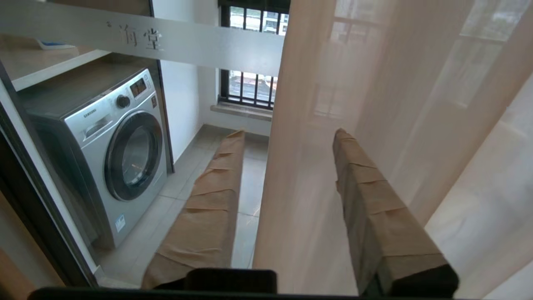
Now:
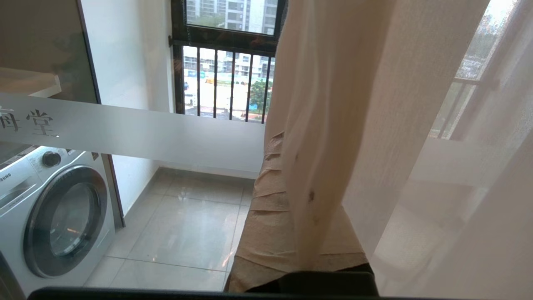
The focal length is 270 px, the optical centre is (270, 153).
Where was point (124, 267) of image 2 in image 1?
[174, 205]
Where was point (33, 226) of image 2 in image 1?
[111, 156]
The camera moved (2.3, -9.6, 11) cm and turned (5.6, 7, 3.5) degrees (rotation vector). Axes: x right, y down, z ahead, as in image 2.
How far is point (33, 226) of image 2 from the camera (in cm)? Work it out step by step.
Match in image 1: (111, 156)
Lens distortion: small
With the camera's turn undone = (111, 156) rotated by (-5.6, -7, -3.5) degrees = (63, 196)
Disparity in x = 63 - 33 = 30 px
Pixels from centre = 63 - 270 = -207 px
Depth = (focal length · move right - pixels from centre · move ahead) / disparity = (270 · 2.3 - (-207) · 11) / 30 = (621 - (-2277)) / 30 = 2898 / 30 = 96.6 cm
